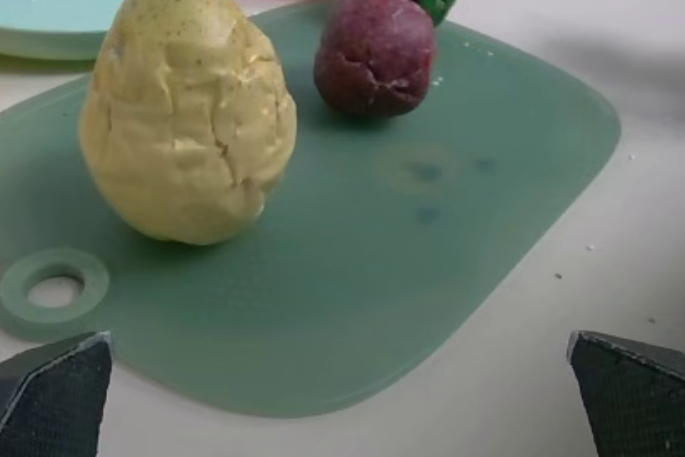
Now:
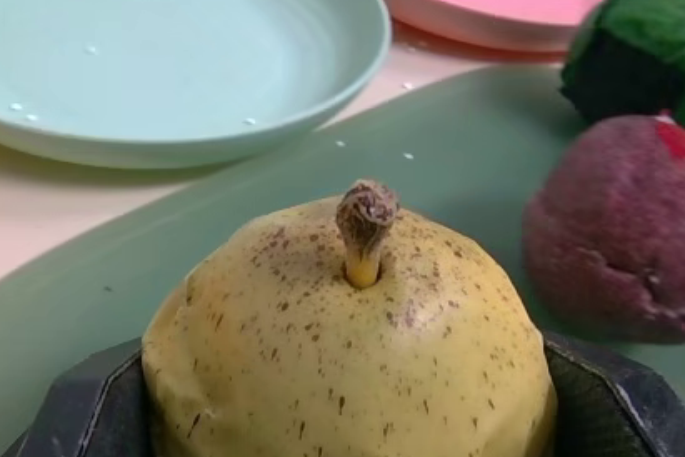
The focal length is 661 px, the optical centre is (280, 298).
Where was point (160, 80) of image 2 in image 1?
[83, 16]
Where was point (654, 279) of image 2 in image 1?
[371, 62]
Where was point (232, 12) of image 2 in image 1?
out of view
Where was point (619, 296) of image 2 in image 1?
[356, 75]
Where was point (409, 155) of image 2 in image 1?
hidden
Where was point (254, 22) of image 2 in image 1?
out of view
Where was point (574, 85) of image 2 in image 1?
out of view
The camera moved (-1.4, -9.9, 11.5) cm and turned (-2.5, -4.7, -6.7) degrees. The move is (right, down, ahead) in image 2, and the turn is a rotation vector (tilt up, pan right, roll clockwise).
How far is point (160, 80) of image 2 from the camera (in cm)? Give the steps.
Same point in image 1: (83, 16)
Lens distortion: small
Without the rotation = (83, 16) rotated by (2.5, 4.7, 6.7) degrees = (173, -31)
Shift in y = -31 - 80 = -111 px
Pixels from centre = -31 - 298 = -329 px
Depth = (focal length * move down - pixels from centre * move ahead) / shift = (661 * (-9.9) - (-329) * 11.5) / (-111) = (-6543.9 - (-3783.5)) / (-111) = -2760.4 / (-111) = 24.9 cm
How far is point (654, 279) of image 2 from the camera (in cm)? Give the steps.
Same point in image 1: (371, 62)
Lens distortion: small
Without the rotation = (371, 62) rotated by (2.5, 4.7, 6.7) degrees = (459, 41)
Shift in y = 41 - 279 = -238 px
Pixels from centre = 41 - 298 = -257 px
Depth = (focal length * move down - pixels from centre * move ahead) / shift = (661 * (-9.9) - (-257) * 11.5) / (-238) = (-6543.9 - (-2955.5)) / (-238) = -3588.4 / (-238) = 15.1 cm
